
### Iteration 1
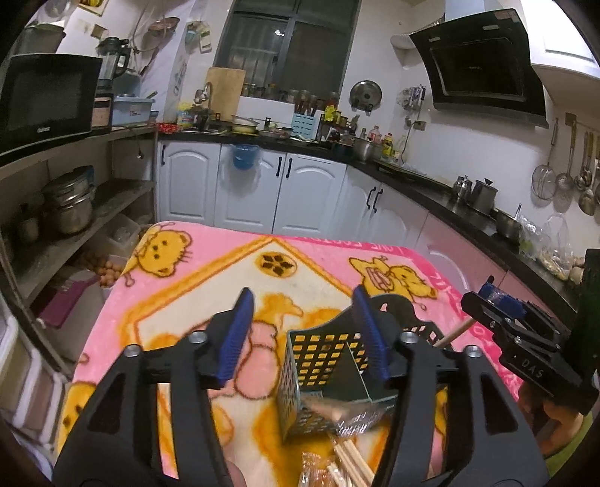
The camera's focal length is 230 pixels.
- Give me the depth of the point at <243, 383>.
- roughly 240mm
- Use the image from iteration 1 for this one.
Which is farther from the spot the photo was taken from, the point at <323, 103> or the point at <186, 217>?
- the point at <323, 103>

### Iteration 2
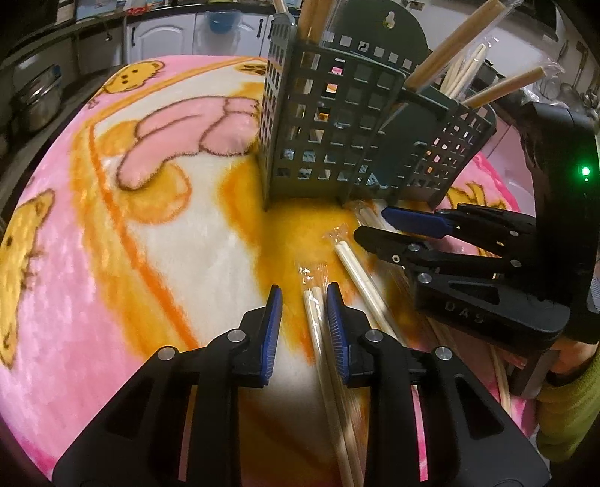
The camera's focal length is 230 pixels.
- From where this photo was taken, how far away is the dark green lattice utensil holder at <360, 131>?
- roughly 124mm
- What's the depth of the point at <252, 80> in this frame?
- roughly 301mm
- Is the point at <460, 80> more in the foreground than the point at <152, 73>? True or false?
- true
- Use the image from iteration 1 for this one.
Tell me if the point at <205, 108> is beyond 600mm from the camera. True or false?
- true

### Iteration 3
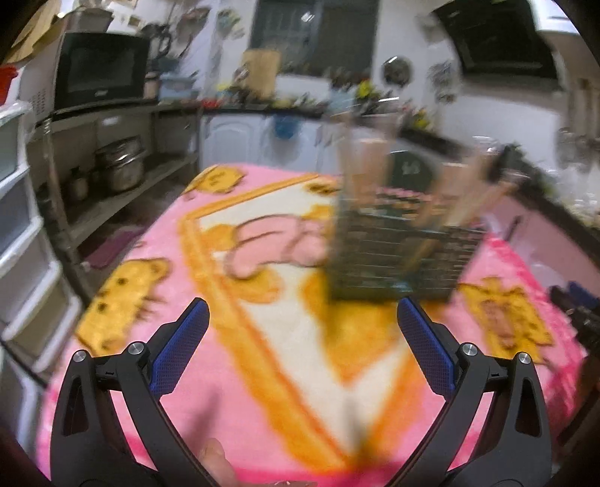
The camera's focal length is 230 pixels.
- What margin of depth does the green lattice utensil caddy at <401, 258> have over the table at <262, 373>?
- roughly 55mm
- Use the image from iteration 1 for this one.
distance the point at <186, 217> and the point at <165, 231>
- roughly 1083mm
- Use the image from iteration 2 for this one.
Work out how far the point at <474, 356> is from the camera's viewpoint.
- roughly 120mm
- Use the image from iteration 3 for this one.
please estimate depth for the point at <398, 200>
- roughly 263mm
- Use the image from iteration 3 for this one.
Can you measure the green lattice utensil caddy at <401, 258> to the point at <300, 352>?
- roughly 137mm
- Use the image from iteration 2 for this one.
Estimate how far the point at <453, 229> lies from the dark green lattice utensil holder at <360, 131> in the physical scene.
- roughly 94mm
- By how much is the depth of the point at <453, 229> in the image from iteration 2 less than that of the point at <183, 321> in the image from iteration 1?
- 162mm
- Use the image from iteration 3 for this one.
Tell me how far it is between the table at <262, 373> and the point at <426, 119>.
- roughly 2101mm
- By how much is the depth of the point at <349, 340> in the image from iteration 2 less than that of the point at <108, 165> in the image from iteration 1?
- 1003mm
